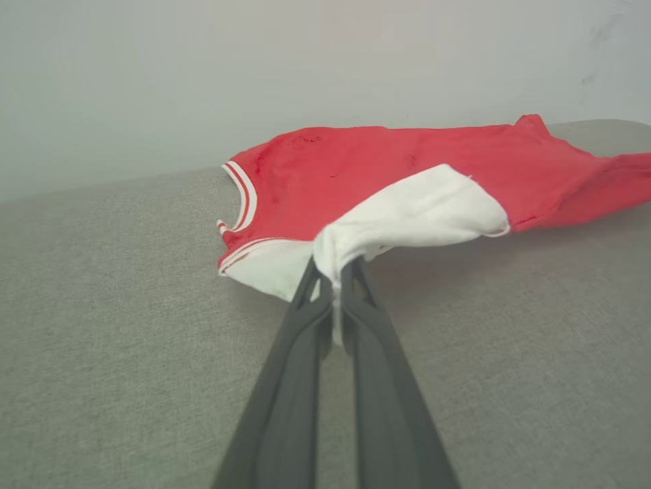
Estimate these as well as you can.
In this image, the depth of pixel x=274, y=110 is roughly 52.2 cm.
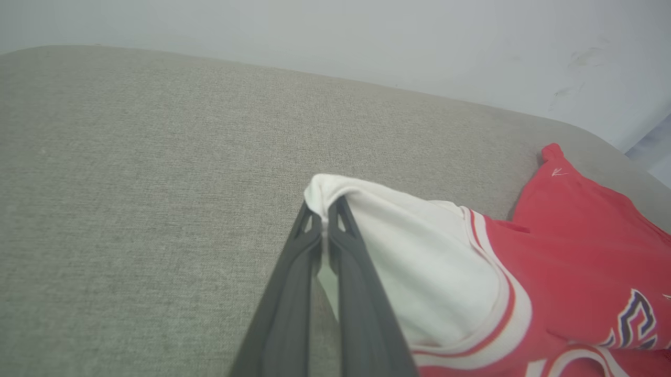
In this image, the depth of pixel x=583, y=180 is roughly 30.4 cm.
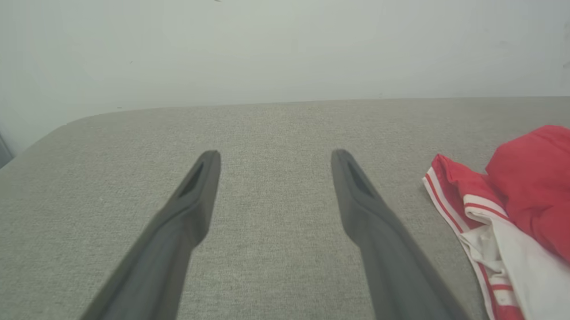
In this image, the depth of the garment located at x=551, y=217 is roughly 20.1 cm.
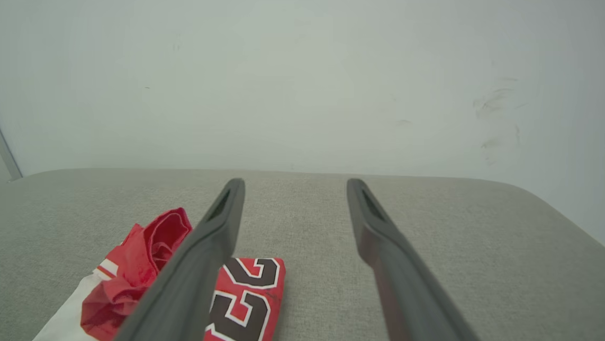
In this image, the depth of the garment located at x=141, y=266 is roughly 19.7 cm.
